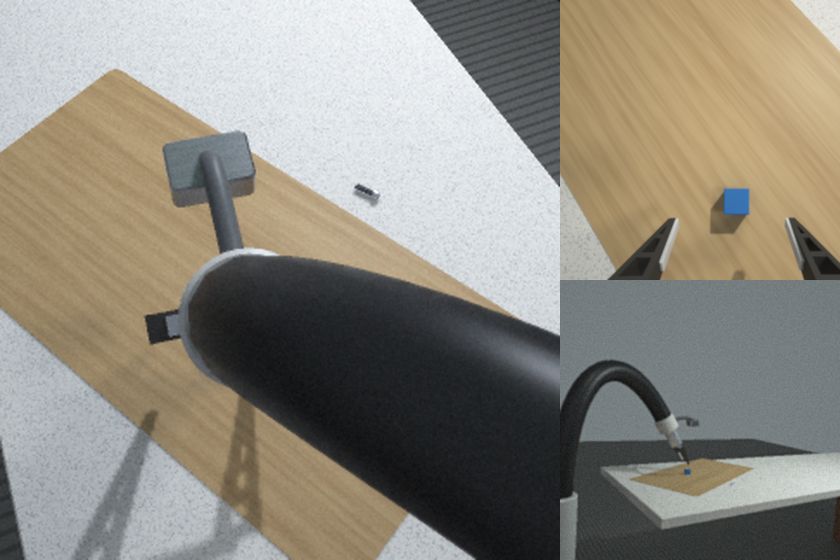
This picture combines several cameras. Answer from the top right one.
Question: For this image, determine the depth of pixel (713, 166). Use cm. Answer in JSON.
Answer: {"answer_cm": 18.6}

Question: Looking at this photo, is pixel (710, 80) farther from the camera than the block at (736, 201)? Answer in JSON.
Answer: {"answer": true}

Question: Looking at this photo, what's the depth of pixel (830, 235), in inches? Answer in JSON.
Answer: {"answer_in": 6.0}

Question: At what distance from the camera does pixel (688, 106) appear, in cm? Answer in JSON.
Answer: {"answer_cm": 20.4}

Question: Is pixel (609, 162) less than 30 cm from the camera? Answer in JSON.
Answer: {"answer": true}

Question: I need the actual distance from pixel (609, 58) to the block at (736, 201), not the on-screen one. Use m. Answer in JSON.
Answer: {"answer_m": 0.186}

